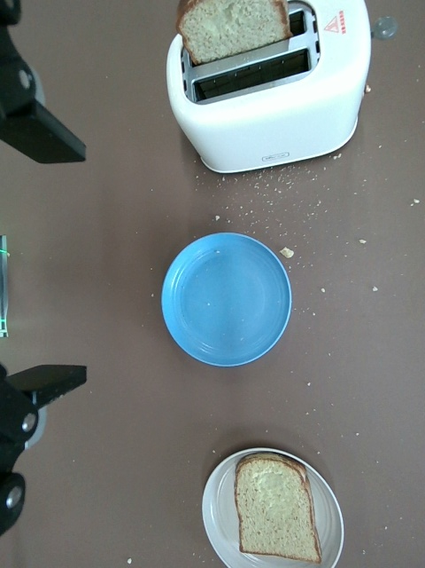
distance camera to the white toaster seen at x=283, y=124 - 15.4 inches
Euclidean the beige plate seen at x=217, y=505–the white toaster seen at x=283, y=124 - 21.2 inches
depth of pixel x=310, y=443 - 19.3 inches
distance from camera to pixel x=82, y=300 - 23.8 inches
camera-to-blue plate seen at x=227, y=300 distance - 20.8 inches
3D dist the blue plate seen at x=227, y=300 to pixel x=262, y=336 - 3.0 inches
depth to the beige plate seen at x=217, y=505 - 20.4 inches
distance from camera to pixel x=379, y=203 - 18.8 inches
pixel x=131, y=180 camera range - 23.1 inches
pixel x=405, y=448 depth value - 18.0 inches
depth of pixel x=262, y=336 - 19.8 inches
